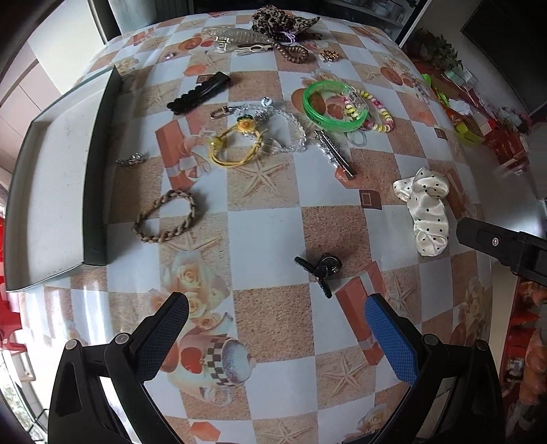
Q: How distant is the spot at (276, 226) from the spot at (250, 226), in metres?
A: roughly 0.022 metres
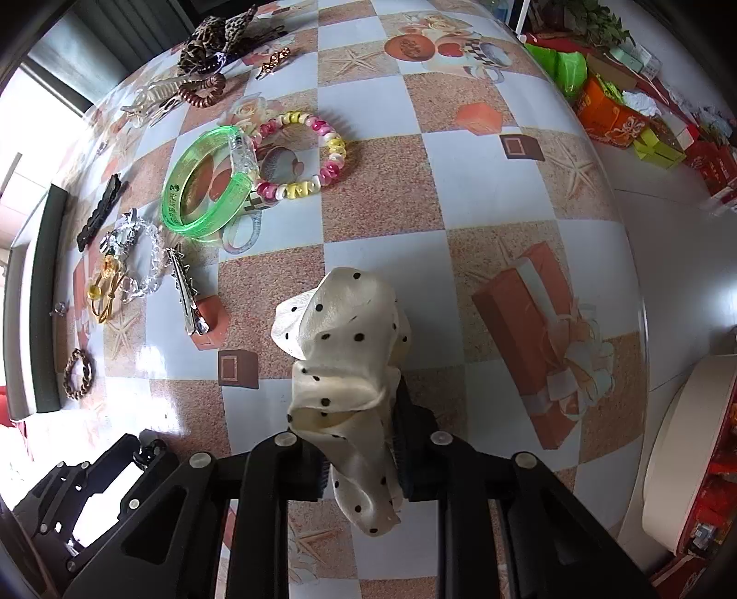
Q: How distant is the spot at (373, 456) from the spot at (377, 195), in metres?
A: roughly 0.121 metres
